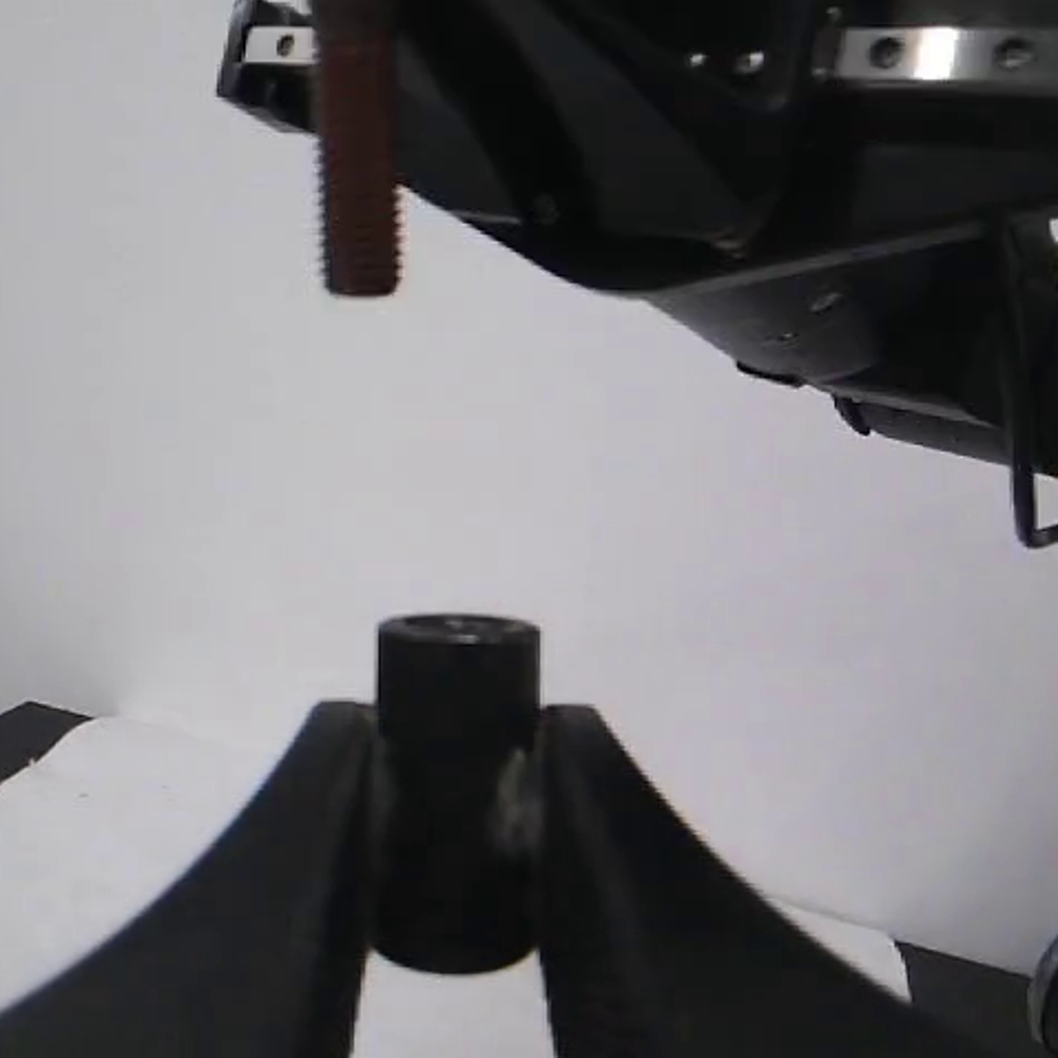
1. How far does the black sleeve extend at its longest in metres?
0.033
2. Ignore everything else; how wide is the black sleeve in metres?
0.015
